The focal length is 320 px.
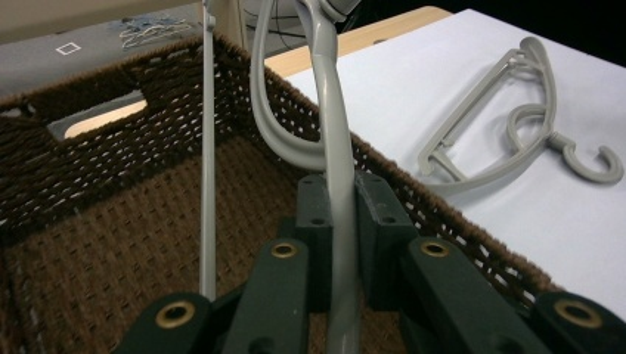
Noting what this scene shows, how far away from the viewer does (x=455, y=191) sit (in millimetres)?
344

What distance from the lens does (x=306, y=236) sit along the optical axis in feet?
0.252

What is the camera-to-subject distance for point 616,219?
338 millimetres

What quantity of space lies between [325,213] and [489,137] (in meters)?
0.408

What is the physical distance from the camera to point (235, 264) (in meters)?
0.277

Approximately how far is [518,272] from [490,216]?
0.604ft

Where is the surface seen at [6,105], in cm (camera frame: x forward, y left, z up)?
(23.6, 22.7, 5.3)

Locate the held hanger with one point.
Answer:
[335, 177]

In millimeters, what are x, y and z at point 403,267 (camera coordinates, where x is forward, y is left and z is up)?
(72, -21, -20)

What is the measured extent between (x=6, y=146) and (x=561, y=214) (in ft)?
1.681

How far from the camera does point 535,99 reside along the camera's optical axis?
48.0 cm

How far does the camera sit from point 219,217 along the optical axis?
306mm

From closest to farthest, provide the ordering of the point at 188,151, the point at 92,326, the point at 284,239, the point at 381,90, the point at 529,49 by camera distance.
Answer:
1. the point at 284,239
2. the point at 92,326
3. the point at 188,151
4. the point at 381,90
5. the point at 529,49

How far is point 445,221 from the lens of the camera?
0.629 feet

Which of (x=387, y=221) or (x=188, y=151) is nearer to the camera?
(x=387, y=221)

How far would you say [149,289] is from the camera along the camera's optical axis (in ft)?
0.844

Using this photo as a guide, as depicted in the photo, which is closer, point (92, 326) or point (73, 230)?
point (92, 326)

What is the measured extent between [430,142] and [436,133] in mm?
22
